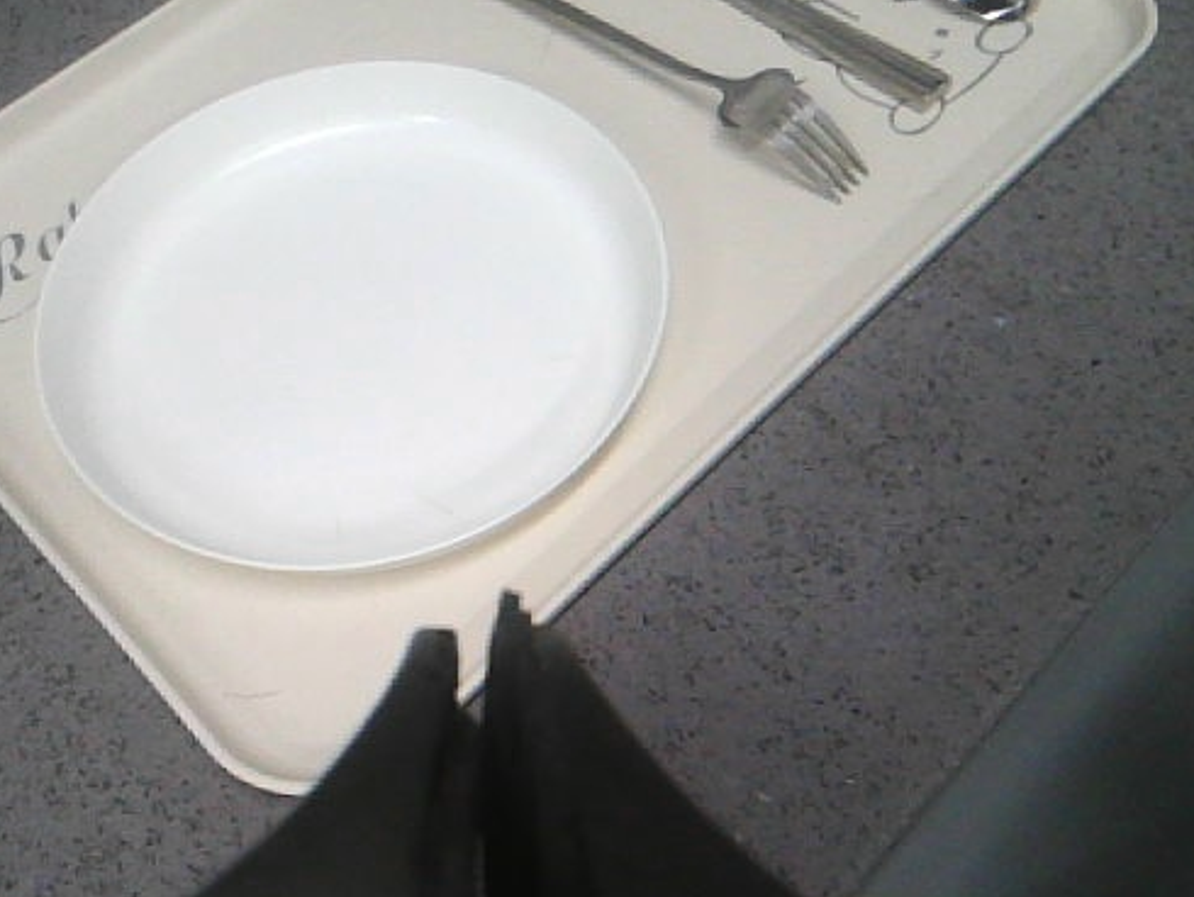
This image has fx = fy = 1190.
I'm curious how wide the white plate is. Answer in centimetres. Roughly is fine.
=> 19 centimetres.
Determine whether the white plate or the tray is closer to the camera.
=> The tray.
